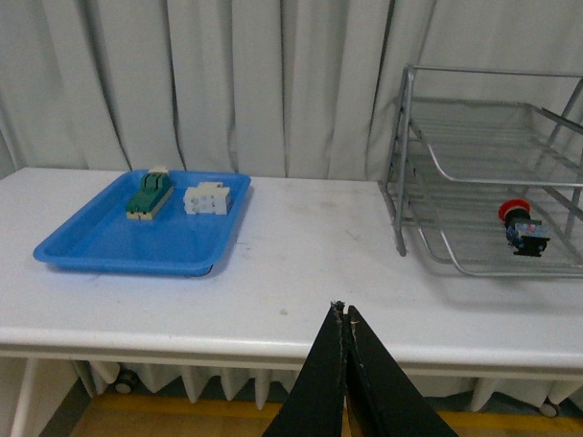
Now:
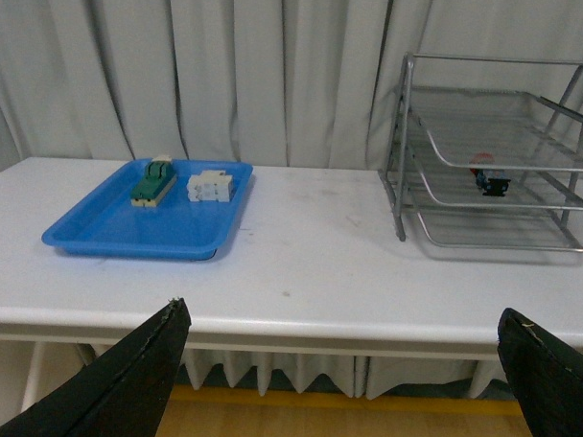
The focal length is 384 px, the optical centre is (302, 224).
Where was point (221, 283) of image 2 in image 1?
[216, 300]
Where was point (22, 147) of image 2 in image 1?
[17, 157]
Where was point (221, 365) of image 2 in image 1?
[218, 377]
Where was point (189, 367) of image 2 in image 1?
[186, 380]
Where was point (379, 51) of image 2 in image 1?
[379, 62]
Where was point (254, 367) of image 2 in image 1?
[252, 379]
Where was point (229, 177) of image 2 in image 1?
[227, 189]
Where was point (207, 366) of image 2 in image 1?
[204, 378]
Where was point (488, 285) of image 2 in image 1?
[491, 303]
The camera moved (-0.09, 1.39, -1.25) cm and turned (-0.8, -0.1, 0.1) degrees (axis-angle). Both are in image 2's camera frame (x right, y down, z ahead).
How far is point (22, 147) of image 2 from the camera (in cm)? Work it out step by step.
Same point in image 1: (17, 157)
Lens distortion: small
With the camera's turn undone = (17, 157) rotated by (0.8, 0.1, -0.1) degrees = (17, 152)
Shift in x = 17 - 22 = -5 px, too small to triangulate
Estimated depth ≈ 84.0 cm
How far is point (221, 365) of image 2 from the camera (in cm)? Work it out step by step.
Same point in image 1: (218, 377)
Lens distortion: small
With the camera's turn undone = (218, 377) rotated by (0.8, 0.1, -0.1) degrees = (219, 371)
Shift in y = 371 - 365 = 6 px, too small to triangulate
Estimated depth ≈ 122.3 cm
